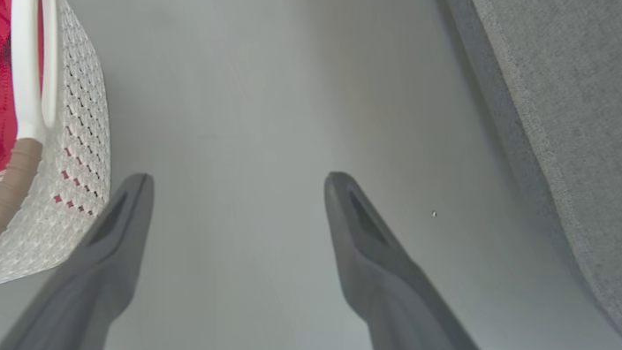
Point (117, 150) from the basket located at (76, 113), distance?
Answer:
3.7in
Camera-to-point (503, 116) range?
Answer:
9.9in
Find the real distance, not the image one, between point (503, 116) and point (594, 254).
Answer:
3.7in
